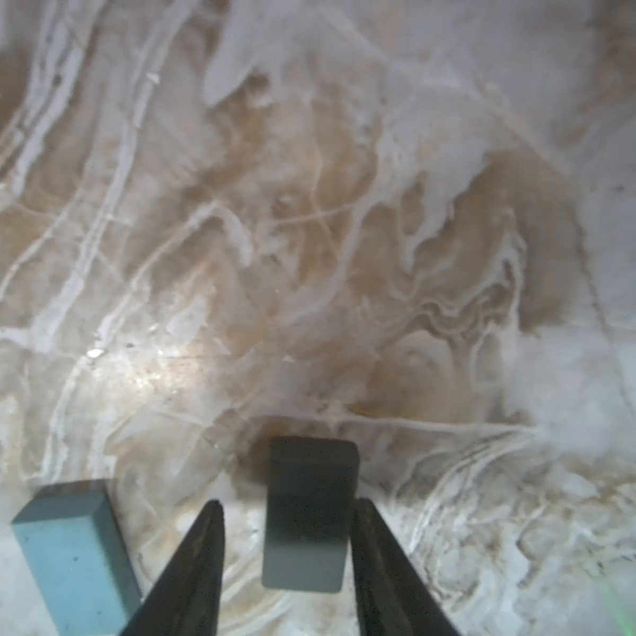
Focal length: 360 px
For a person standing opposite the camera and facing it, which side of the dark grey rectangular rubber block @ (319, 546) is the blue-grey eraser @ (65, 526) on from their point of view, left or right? right
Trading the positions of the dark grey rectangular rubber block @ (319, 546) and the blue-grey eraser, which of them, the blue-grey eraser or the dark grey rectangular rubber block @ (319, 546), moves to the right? the blue-grey eraser
